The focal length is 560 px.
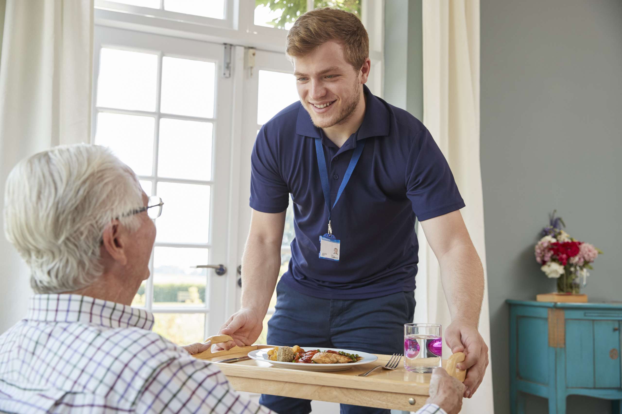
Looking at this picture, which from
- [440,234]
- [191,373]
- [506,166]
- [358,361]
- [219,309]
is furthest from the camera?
[506,166]

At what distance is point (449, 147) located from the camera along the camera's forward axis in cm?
314

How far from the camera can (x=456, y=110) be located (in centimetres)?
315

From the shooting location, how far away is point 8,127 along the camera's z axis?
2.30 m

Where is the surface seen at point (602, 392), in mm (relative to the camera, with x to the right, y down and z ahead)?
(1532, 976, 2926)

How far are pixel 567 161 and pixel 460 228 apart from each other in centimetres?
235

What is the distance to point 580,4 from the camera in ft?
12.3

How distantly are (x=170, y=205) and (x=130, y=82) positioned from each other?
662 millimetres

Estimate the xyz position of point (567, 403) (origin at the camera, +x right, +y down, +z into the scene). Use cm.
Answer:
(159, 122, 344)

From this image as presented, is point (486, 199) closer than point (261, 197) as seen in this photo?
No

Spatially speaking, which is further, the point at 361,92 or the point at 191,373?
the point at 361,92

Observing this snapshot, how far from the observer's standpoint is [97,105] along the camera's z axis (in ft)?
9.12

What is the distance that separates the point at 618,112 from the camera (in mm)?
3779

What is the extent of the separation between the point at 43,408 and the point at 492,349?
3.01 m

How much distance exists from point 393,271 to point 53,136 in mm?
1570

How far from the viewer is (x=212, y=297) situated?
2.91 metres

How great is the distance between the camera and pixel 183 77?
2.96 m

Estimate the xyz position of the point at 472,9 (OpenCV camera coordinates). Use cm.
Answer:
(93, -114, 321)

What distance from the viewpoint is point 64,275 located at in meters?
0.87

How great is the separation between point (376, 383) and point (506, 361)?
2.57m

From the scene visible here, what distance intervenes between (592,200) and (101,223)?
3511 millimetres

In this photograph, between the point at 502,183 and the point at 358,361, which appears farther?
the point at 502,183

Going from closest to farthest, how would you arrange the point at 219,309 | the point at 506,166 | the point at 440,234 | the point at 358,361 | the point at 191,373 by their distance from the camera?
the point at 191,373
the point at 358,361
the point at 440,234
the point at 219,309
the point at 506,166
